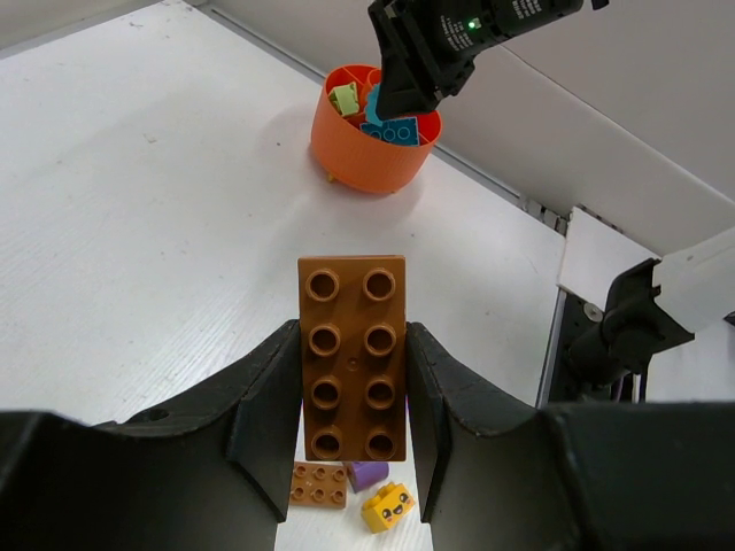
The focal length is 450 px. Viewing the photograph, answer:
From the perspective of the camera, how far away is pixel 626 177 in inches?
26.60

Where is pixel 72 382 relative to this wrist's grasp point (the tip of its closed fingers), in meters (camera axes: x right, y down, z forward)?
(-0.223, 0.061, 0.192)

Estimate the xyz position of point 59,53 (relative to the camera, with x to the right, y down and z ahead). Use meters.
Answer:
(-0.365, -0.268, 0.521)

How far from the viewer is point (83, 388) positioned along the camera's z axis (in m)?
0.34

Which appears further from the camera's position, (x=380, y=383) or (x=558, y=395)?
(x=558, y=395)

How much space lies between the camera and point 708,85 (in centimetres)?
56.7

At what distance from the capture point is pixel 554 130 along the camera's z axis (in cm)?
67.0

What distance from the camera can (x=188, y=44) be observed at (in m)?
0.61

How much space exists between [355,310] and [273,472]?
5.4 centimetres

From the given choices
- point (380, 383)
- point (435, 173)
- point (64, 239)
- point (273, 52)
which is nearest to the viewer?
point (380, 383)

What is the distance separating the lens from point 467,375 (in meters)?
0.10

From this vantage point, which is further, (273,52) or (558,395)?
(273,52)

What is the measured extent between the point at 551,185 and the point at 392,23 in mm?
463

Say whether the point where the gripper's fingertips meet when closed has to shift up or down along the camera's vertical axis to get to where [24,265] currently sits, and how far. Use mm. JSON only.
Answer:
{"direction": "up", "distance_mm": 30}

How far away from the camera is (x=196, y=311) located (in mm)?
408

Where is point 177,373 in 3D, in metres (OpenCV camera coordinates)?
(-0.161, 0.077, 0.373)

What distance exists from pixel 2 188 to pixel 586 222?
74.5cm

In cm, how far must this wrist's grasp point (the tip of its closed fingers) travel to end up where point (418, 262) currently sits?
39.9

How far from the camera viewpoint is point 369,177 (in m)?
0.53

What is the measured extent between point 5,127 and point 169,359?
0.30m

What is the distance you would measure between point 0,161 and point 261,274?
10.42 inches

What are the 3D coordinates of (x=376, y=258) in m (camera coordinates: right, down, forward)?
(0.002, -0.007, 0.138)

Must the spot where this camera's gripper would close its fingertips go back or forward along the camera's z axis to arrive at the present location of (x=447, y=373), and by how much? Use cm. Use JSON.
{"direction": "back", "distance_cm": 5.3}

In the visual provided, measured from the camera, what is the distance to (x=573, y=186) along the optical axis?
0.71 meters

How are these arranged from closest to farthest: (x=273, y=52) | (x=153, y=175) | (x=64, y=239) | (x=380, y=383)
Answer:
(x=380, y=383), (x=64, y=239), (x=153, y=175), (x=273, y=52)

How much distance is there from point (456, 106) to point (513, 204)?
0.18m

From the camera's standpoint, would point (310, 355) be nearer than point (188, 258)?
Yes
